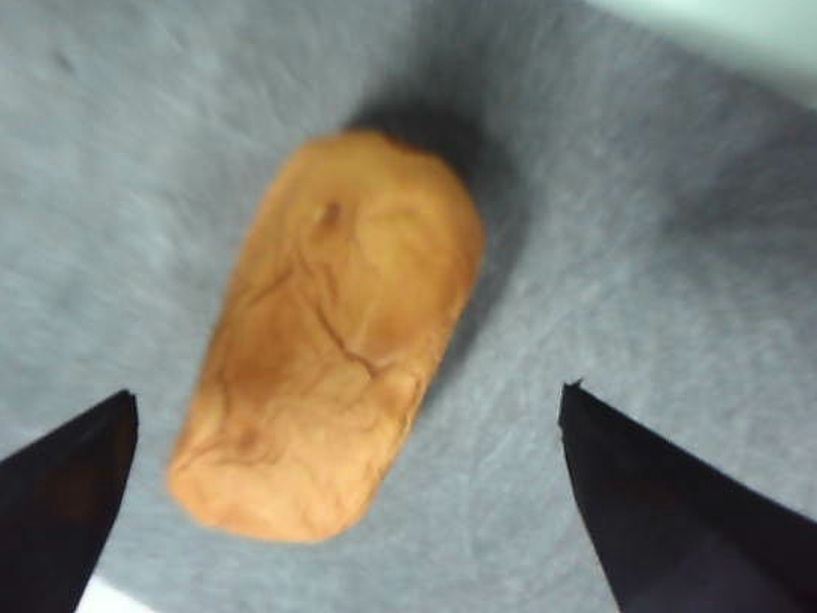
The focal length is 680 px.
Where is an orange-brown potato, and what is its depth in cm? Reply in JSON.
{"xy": [354, 279], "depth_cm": 12.4}
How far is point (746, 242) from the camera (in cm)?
15.1
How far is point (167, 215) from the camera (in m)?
0.18
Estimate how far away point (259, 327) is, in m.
0.13
